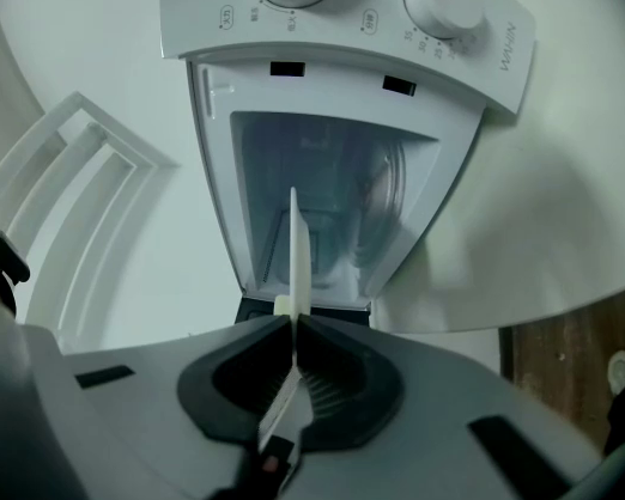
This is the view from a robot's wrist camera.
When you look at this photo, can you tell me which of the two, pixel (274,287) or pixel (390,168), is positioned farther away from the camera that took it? That would be pixel (274,287).
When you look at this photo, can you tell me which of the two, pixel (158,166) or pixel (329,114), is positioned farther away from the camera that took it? That would be pixel (158,166).
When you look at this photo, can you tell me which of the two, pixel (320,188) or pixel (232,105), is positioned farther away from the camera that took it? That would be pixel (320,188).
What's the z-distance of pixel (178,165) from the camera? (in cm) It's roughly 71.2 centimeters from the lens.
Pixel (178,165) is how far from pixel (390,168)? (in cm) About 98.5 centimeters, straight-line.
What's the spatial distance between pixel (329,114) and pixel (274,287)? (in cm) 28.0 centimeters or so.
